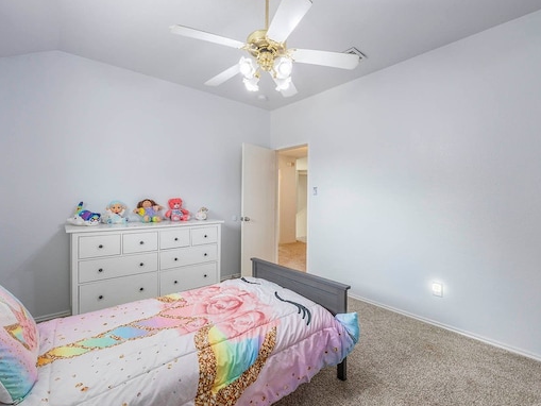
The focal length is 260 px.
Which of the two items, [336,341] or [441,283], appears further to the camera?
[441,283]

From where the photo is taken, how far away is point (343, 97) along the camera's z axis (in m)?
3.17

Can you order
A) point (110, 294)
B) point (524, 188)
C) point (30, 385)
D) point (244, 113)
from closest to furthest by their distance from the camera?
point (30, 385) < point (524, 188) < point (110, 294) < point (244, 113)

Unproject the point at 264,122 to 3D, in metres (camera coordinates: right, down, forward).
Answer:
(-0.10, -1.29, 4.15)

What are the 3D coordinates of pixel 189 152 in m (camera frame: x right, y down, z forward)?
(-1.05, -0.66, 3.37)

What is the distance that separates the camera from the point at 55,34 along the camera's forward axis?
2.18 m

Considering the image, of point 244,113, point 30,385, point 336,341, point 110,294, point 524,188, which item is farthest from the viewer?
point 244,113

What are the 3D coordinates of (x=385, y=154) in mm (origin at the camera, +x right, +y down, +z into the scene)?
(1239, -526, 2812)

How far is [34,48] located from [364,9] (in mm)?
2808

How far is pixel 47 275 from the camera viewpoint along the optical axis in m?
2.49

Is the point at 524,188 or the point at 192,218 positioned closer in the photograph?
the point at 524,188

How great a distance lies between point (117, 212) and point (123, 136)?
83 centimetres

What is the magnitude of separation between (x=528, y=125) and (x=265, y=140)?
304 centimetres

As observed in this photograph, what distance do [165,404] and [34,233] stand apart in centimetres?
234

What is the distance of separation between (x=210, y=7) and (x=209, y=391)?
2.33 meters

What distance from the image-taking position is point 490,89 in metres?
2.11

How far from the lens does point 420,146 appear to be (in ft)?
8.33

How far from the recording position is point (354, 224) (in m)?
3.10

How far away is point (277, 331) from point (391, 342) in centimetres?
134

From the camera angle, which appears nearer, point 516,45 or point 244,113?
point 516,45

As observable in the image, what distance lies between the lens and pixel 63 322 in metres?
1.45

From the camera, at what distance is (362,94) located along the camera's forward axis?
117 inches

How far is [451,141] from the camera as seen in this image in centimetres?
234
